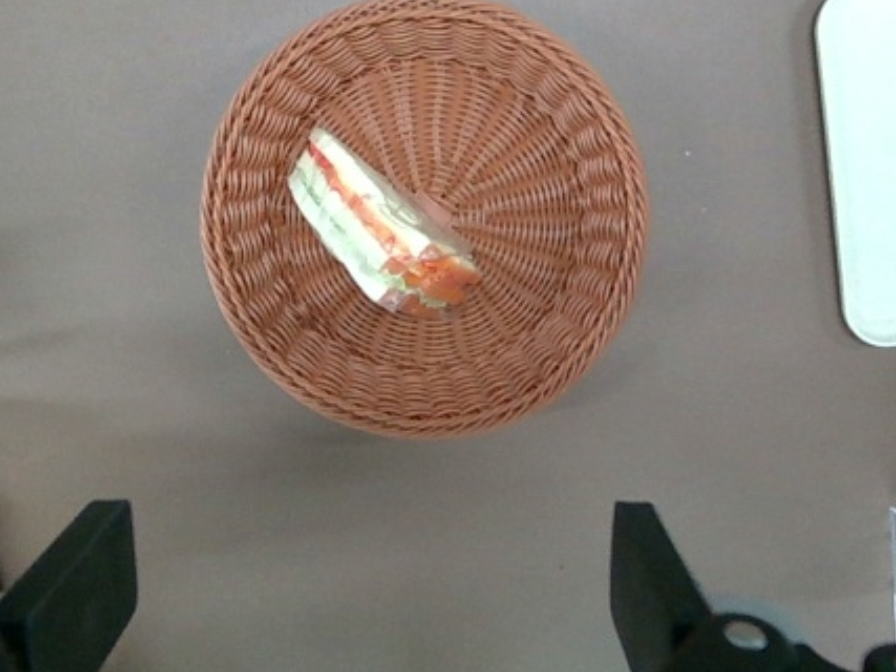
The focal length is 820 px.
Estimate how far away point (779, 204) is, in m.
0.588
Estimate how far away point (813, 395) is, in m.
0.610
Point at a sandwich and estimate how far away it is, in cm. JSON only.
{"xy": [376, 223], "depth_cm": 48.1}
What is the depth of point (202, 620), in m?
0.632
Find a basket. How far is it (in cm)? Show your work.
Position in the image: (582, 284)
Opposite edges: (200, 215), (647, 215)
Span in pixels = 647 - 200 = 447 px
Actual span ≈ 29.1 cm
Depth = focal length * actual span / span in pixels = 820 * 29.1 / 447 = 53.4 cm
